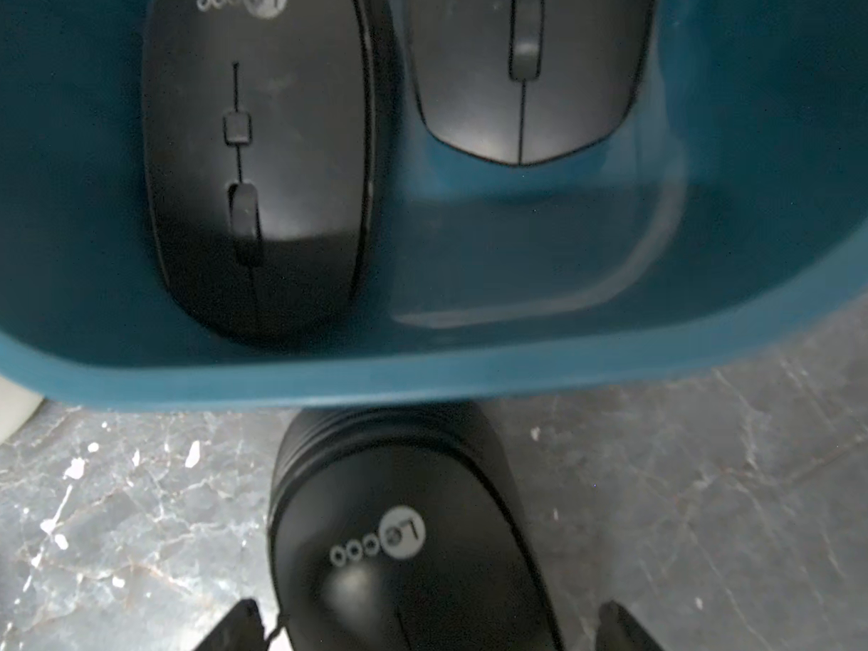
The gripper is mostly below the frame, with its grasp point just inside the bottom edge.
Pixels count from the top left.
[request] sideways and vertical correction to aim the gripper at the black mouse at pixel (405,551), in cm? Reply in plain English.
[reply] Shift 0.6 centimetres left and 1.5 centimetres up.
